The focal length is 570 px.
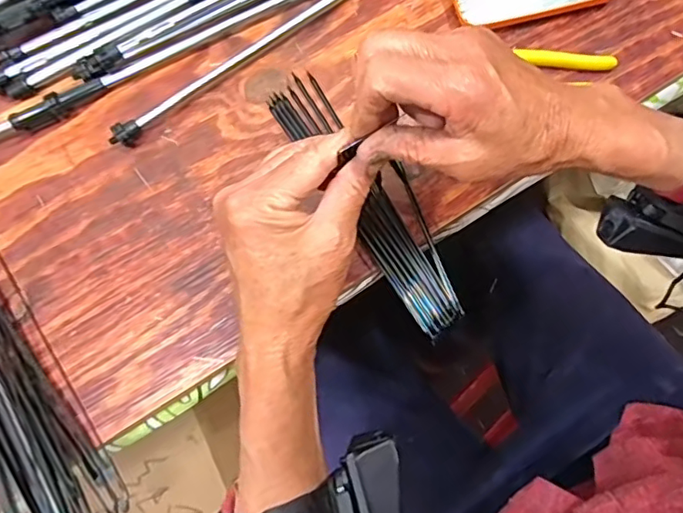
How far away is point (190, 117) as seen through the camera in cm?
48.4

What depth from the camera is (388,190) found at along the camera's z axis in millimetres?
437

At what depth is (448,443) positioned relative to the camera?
0.58m

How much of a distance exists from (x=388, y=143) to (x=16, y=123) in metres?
0.33

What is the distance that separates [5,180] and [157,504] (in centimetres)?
36.8

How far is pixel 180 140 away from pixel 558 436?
42.2cm

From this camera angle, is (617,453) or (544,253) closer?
(617,453)

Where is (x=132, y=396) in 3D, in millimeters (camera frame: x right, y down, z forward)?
(-139, 92, 447)

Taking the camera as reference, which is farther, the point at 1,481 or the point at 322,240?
the point at 1,481

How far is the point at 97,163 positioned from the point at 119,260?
0.08 metres

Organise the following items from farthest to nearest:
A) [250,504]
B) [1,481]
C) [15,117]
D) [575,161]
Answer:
[15,117] → [1,481] → [250,504] → [575,161]

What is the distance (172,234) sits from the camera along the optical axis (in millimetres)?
469

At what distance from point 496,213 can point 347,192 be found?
392mm

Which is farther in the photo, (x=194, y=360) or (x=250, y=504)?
(x=194, y=360)

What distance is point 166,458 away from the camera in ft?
2.20

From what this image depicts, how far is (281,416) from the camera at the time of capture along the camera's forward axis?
0.33m

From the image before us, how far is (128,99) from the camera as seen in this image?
0.49m

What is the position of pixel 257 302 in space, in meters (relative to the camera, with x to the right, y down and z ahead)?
(-0.042, 0.022, 0.324)

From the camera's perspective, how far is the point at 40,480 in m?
0.43

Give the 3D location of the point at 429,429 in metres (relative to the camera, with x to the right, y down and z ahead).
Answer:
(0.092, 0.167, 0.589)

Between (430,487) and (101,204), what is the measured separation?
1.241 ft

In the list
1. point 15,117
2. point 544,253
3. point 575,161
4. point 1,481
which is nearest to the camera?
point 575,161

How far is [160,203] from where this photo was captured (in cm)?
47.4
